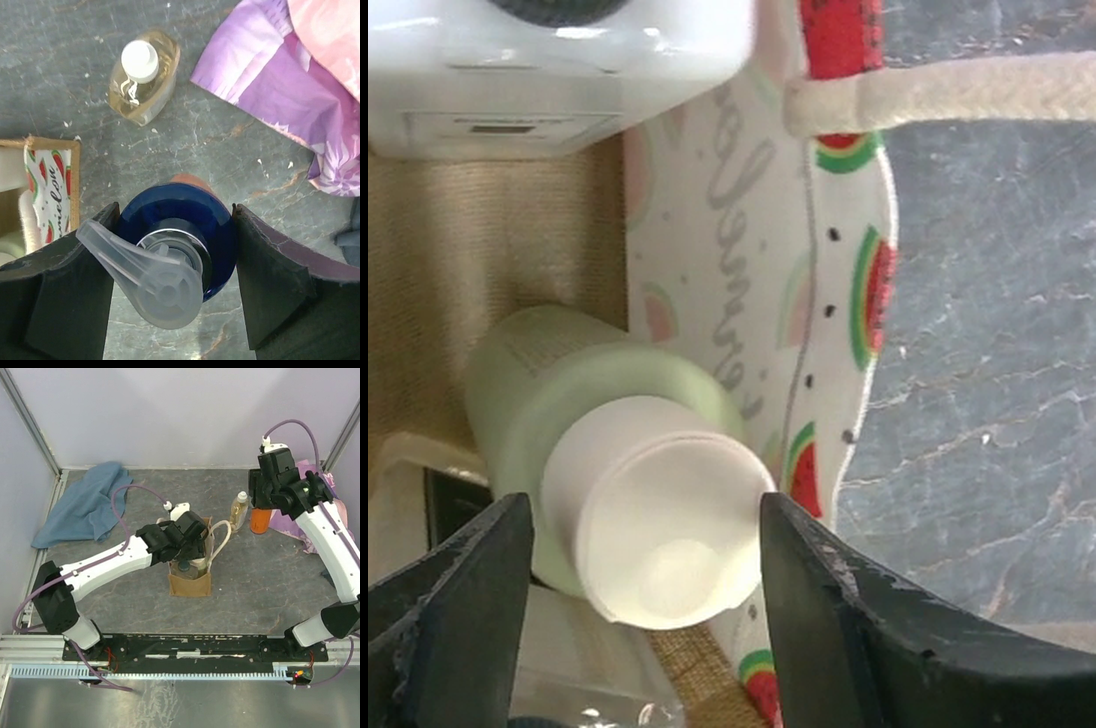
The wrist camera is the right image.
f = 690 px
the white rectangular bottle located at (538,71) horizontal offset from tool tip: 0.016 m left
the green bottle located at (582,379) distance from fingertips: 0.038 m
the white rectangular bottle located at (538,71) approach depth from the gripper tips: 0.033 m
